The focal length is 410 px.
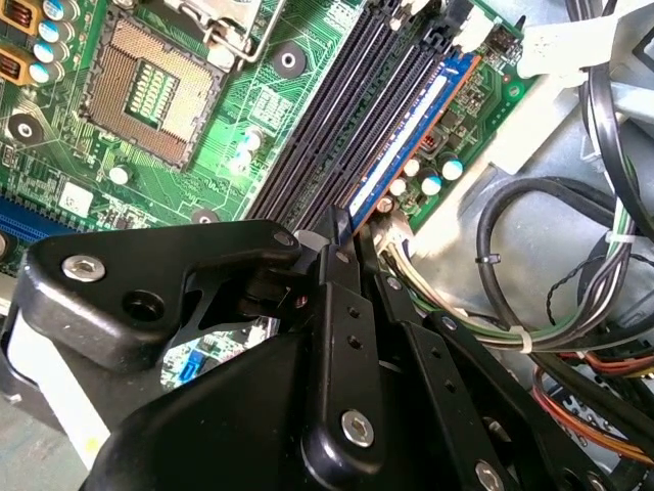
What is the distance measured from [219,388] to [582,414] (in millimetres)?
218

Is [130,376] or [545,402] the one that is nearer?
[130,376]

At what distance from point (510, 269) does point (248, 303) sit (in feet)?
0.474

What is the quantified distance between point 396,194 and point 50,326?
120mm

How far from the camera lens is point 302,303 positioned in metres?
0.107

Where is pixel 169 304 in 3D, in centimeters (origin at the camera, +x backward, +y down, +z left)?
(-7.2, 1.1, 2.8)

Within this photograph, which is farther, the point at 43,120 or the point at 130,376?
the point at 43,120

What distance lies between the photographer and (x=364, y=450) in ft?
0.197

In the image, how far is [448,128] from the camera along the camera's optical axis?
15.3 centimetres

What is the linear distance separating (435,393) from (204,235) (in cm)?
6.1

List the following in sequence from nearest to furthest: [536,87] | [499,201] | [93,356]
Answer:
[93,356]
[536,87]
[499,201]

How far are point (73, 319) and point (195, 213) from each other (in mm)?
113

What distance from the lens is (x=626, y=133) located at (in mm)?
160

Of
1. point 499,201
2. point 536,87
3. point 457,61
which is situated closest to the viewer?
point 457,61

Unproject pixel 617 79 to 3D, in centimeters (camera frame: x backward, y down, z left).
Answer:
(-15.0, -6.2, -10.9)

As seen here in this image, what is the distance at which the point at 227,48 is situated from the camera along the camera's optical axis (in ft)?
0.454

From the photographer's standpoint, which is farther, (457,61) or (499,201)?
(499,201)

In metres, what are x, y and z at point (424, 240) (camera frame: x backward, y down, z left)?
(-0.191, -0.002, -0.047)

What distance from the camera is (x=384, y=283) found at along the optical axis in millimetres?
121

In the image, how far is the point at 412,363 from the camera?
3.44 inches

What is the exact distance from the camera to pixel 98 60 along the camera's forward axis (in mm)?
141

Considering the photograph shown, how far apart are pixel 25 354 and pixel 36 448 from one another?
15.9cm

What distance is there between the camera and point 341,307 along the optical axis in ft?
0.298
